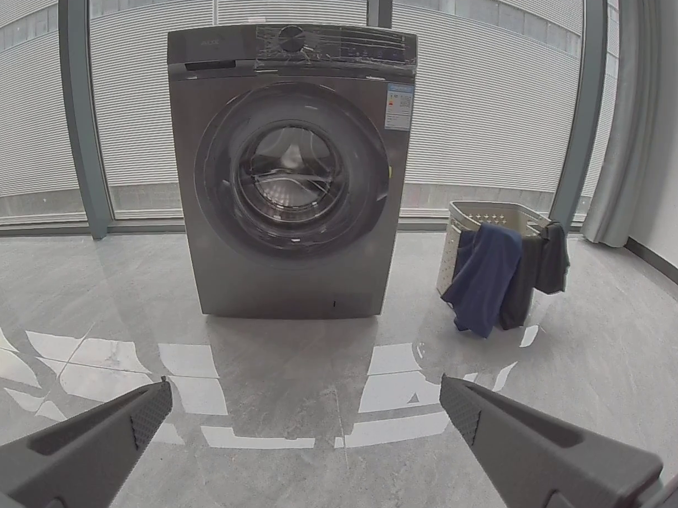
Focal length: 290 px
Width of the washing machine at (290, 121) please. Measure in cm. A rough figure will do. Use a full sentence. The real width of the washing machine at (290, 121) is roughly 58 centimeters.
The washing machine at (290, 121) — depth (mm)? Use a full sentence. Along the camera's viewing axis, the washing machine at (290, 121) is 645 millimeters out.
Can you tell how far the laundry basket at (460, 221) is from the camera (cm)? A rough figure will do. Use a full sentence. Along the camera's viewing axis, the laundry basket at (460, 221) is 86 centimeters out.
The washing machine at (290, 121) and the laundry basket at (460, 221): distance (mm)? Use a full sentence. The vector from the washing machine at (290, 121) to the laundry basket at (460, 221) has a length of 625 millimeters.
